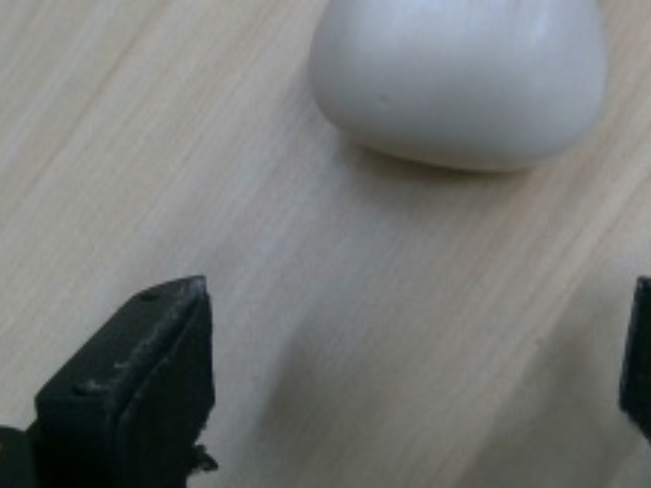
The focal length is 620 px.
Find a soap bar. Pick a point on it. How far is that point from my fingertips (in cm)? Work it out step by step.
Where the fingertips would meet: pixel (417, 320), depth ≈ 11.4 cm
Soap bar: pixel (460, 47), depth ≈ 9.8 cm
Ahead = object depth − fingertip depth = 9.8 − 11.4 = -1.6 cm
Right of the fingertips ≈ 0.6 cm
Down from the fingertips ≈ -4.4 cm
Distance = √(ahead² + right² + down²) = √((-1.6)² + 0.6² + (-4.4)²) = 4.7 cm
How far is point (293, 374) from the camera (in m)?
0.12
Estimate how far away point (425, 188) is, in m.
0.13
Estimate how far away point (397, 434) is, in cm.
11.8
